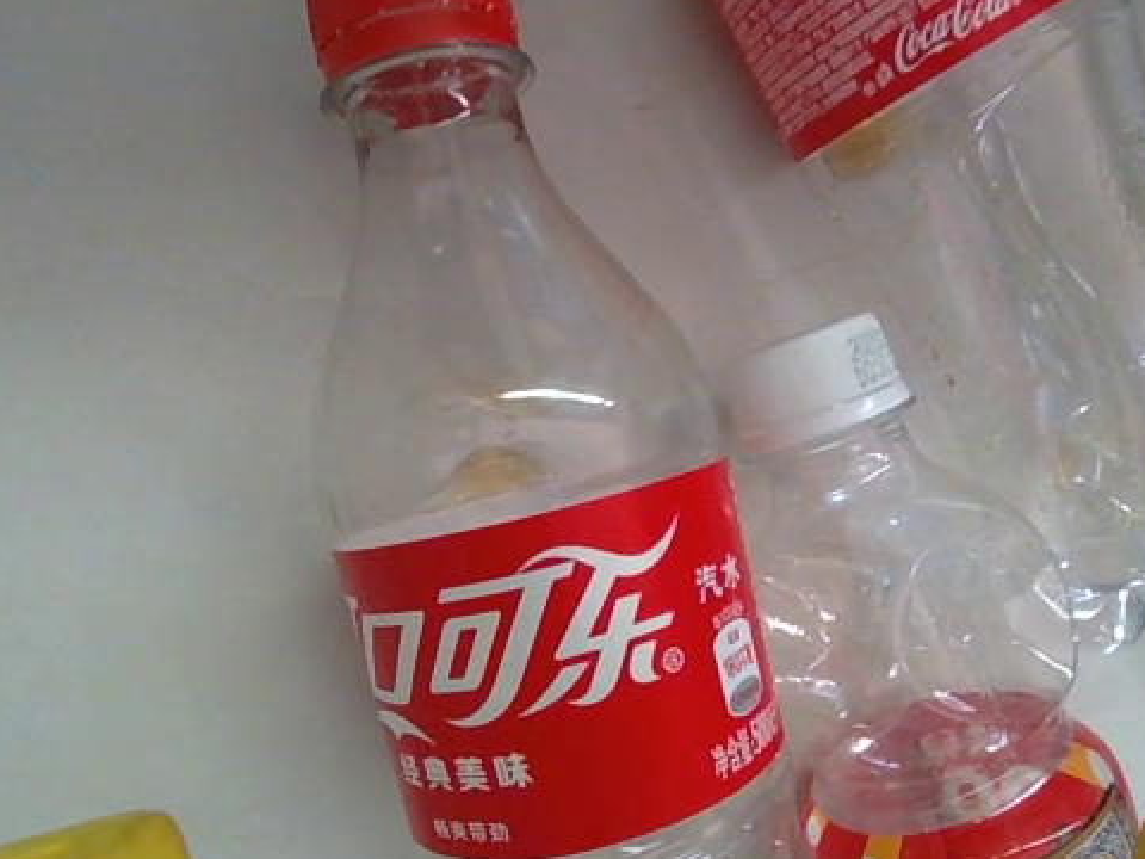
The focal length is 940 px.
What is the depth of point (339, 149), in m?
0.167
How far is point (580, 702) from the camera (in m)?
0.121
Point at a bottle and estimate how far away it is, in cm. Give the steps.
Position in the image: (528, 485)
Endpoints: (337, 565), (728, 478)
Size in pixels = √((728 − 337)² + (565 − 478)²) = 401 px
Physical size ≈ 5.7 cm
Distance = focal length × physical size / size in pixels = 940 × 5.7 / 401 = 13.4 cm
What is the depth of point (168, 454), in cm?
15.9
